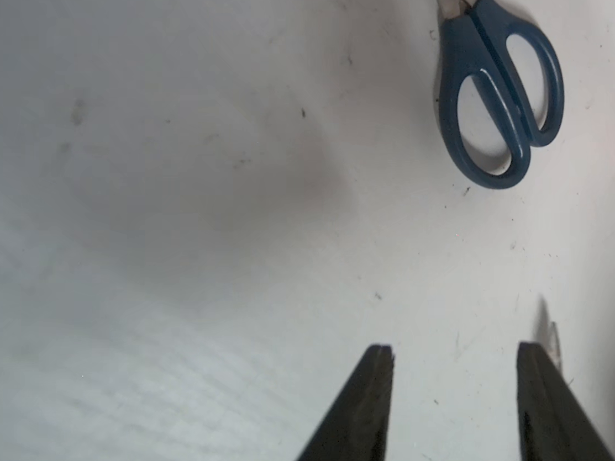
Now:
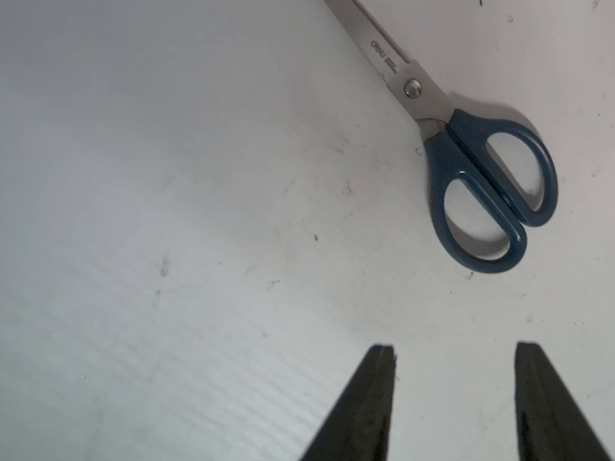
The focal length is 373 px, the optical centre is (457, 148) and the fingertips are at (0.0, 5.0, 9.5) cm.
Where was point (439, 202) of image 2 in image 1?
[451, 98]
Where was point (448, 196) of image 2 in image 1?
[461, 93]
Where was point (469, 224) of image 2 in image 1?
[472, 131]
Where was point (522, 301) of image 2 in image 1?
[510, 226]
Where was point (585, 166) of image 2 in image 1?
[582, 96]
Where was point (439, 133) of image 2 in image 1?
[459, 16]
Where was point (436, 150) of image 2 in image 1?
[455, 36]
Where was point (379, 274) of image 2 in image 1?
[373, 173]
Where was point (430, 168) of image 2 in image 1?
[444, 56]
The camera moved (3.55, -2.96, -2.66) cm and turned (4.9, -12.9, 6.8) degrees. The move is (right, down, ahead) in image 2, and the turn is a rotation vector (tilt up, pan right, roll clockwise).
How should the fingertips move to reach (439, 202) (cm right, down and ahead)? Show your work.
In image 1: (451, 98)
Lens distortion: small
Without the rotation = (451, 98) rotated by (-4.9, 12.9, -6.8) degrees = (532, 126)
Parallax in x = 532 − 439 = 93 px
Pixels from centre = 532 − 457 = 75 px
Depth = (focal length × move right − pixels from centre × move ahead) ÷ parallax = (373 × 3.55 − 75 × (-2.66)) ÷ 93 = (1324.15 − (-199.5)) ÷ 93 = 1523.65 ÷ 93 = 16.4 cm
Right of the camera ≈ -0.8 cm
Down from the camera ≈ 2.2 cm
From the fingertips = (right, down, depth) − fingertips = (-0.8, 2.2, 16.4) − (0.0, 5.0, 9.5) = (-0.8, -2.8, 6.9) cm
Is that point where the fingertips would close? no
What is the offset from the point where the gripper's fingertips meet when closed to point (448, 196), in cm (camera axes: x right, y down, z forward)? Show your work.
In image 1: (461, 93)
Lens distortion: small
Without the rotation = (461, 93) rotated by (-4.9, 12.9, -6.8) degrees = (541, 119)
Parallax in x = 541 − 448 = 93 px
Pixels from centre = 541 − 457 = 84 px
Depth = (focal length × move right − pixels from centre × move ahead) ÷ parallax = (373 × 3.55 − 84 × (-2.66)) ÷ 93 = (1324.15 − (-223.44)) ÷ 93 = 1547.59 ÷ 93 = 16.6 cm
Right of the camera = (x − centre x) × depth ÷ focal length = (448 − 457) × 16.6 ÷ 373 = -0.4 cm
Down from the camera = (y − centre y) × depth ÷ focal length = (196 − 148) × 16.6 ÷ 373 = 2.1 cm
From the fingertips = (right, down, depth) − fingertips = (-0.4, 2.1, 16.6) − (0.0, 5.0, 9.5) = (-0.4, -2.9, 7.1) cm
Is that point where the fingertips would close? no
